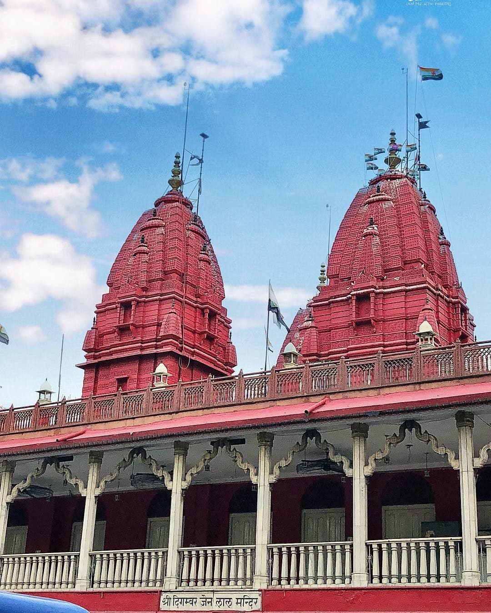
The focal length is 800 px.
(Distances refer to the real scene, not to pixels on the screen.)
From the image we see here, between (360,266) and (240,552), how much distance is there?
1700 centimetres

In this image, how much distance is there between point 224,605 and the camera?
56.7ft

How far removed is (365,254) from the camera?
107ft

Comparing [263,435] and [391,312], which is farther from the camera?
[391,312]

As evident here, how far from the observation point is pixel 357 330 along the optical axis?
3120cm

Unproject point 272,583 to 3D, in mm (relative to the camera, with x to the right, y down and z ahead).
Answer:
(576, 5904, 16984)

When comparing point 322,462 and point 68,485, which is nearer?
point 322,462

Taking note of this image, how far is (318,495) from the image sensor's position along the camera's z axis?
2225 cm

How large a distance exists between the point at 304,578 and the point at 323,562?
0.57m

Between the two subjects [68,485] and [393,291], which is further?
[393,291]

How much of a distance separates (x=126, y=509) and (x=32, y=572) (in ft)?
17.1

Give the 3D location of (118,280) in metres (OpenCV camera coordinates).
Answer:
(-6.05, -1.25, 37.97)

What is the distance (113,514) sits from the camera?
25.7 m

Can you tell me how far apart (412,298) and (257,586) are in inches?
645

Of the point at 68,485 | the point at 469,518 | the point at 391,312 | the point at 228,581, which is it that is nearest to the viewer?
the point at 469,518

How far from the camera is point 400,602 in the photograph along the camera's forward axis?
15.3 m

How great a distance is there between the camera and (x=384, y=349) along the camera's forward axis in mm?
30141

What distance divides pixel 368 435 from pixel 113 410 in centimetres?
760

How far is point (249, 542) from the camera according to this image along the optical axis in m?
23.2

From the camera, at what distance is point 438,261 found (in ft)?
109

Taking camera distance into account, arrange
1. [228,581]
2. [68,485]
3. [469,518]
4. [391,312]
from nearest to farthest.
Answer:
[469,518] < [228,581] < [68,485] < [391,312]

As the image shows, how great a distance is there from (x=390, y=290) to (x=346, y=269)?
102 inches

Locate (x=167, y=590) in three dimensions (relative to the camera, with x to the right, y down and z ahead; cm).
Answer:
(-177, 643, 1806)
